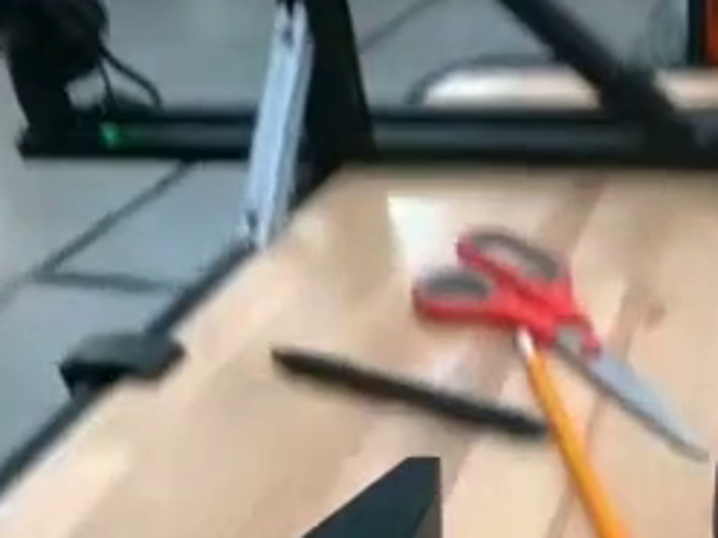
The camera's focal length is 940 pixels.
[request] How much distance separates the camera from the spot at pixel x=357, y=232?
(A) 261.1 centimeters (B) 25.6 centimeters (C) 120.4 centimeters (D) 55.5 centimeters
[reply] D
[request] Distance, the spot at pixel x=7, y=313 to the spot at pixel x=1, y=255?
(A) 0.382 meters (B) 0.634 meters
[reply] A
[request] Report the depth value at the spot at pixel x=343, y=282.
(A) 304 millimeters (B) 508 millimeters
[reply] B
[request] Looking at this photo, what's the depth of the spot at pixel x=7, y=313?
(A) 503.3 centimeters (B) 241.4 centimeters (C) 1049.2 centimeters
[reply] B
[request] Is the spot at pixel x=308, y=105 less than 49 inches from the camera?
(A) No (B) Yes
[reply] B
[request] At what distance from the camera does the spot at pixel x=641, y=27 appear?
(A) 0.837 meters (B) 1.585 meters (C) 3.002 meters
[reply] C
